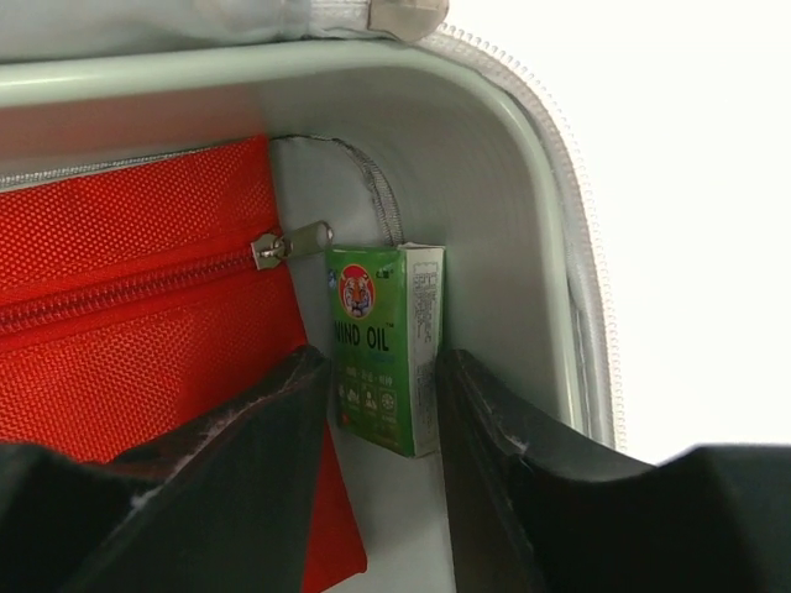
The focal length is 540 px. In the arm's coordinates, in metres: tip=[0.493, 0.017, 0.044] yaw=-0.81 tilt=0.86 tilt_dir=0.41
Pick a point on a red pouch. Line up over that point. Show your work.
Red pouch: at (78, 311)
Where the gripper would land: (380, 359)
Error right in the picture ≈ -0.073 m
Error up in the picture ≈ 0.016 m
Picture right, in the arm's axes = (cos(yaw), sin(yaw)) = (cos(-0.81), sin(-0.81)) = (0.689, -0.724)
Picture up, in the arm's axes = (-sin(yaw), cos(yaw)) = (0.724, 0.689)
Move = error right × picture right + error up × picture up = -0.073 × (0.689, -0.724) + 0.016 × (0.724, 0.689) = (-0.039, 0.064) m
Target = tip + move = (0.493, 0.017) + (-0.039, 0.064) = (0.454, 0.081) m
Length of the move = √((-0.039)² + 0.064²) = 0.075 m
Already lined up (within 0.02 m)? 0.075 ≥ 0.02, so no
